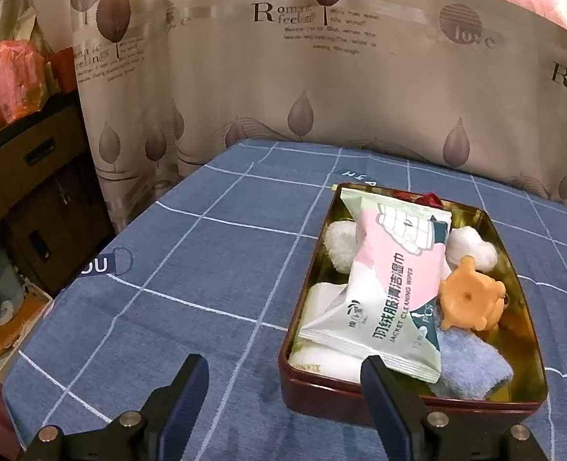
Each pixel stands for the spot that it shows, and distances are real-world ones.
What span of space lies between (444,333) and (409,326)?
0.04m

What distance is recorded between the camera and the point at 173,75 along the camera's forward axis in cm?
50.4

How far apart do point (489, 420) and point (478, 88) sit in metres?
0.49

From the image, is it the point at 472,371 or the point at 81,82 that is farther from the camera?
the point at 81,82

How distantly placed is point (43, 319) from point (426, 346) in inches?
13.29

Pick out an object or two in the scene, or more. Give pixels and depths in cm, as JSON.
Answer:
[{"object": "leaf-patterned curtain", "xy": [337, 86], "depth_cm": 47.5}, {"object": "orange soft toy", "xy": [469, 299], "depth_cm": 17.7}, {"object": "dark red tin", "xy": [528, 322], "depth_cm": 15.8}, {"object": "light blue towel", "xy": [469, 371], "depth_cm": 14.5}]

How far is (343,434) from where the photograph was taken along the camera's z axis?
0.495 feet

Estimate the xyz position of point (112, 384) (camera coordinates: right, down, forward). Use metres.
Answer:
(-0.133, 0.112, 0.179)

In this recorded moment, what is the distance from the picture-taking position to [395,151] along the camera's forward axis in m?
0.51

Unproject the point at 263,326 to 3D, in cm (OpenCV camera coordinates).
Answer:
(-1.6, 7.5, 22.8)

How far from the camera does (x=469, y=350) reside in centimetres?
16.0

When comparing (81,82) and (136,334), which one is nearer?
(136,334)

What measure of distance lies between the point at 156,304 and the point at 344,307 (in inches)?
6.83

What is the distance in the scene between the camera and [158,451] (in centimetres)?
5.4

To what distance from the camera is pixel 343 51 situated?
0.43 metres

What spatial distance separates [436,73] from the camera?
1.312ft

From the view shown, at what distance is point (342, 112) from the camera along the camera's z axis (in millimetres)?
501

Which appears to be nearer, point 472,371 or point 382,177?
point 472,371
